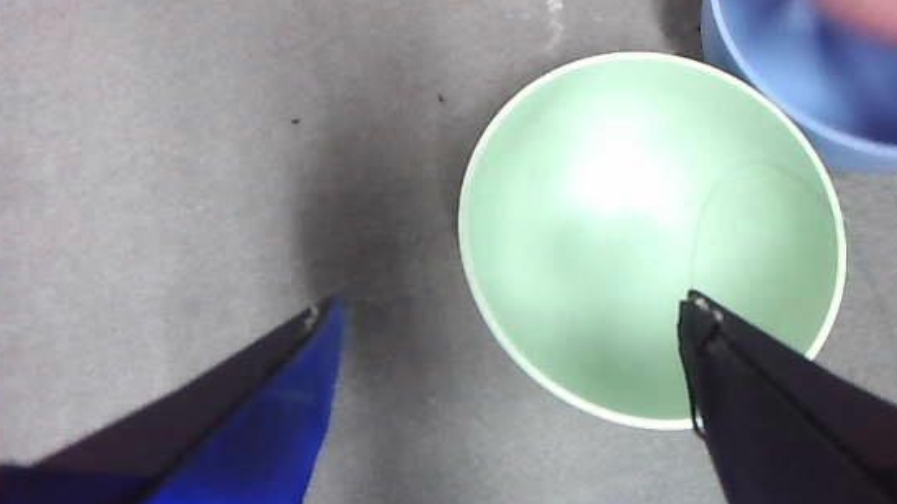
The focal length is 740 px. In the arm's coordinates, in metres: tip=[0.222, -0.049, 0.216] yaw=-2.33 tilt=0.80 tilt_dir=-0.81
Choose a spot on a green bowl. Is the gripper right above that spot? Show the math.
Green bowl: pixel (649, 233)
Going straight down, the gripper lands at: (493, 439)
Offset right in the picture ≈ 0.075 m
Offset up in the picture ≈ 0.093 m
Picture right, in the arm's axes = (cos(yaw), sin(yaw)) = (cos(-2.33), sin(-2.33)) = (-0.688, -0.725)
Picture up, in the arm's axes = (-sin(yaw), cos(yaw)) = (0.725, -0.688)
Move = offset right × picture right + offset up × picture up = 0.075 × (-0.688, -0.725) + 0.093 × (0.725, -0.688) = (0.016, -0.118) m
New position = tip + move = (0.222, -0.049) + (0.016, -0.118) = (0.238, -0.167) m
Distance to move = √(0.016² + (-0.118)²) = 0.119 m
Lined up (within 0.02 m)? 0.119 ≥ 0.02, so no
